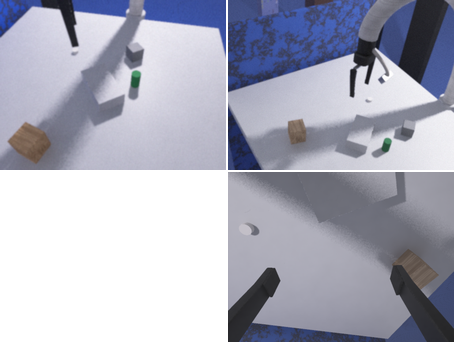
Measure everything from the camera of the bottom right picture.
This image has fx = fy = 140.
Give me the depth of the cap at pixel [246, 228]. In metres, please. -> 0.270 metres
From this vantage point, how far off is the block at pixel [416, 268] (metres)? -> 0.296 metres
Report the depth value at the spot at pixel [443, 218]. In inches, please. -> 12.1 inches
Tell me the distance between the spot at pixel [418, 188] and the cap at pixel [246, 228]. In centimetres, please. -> 34.7 centimetres
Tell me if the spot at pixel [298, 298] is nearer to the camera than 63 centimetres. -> yep
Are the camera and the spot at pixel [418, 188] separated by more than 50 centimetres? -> nope
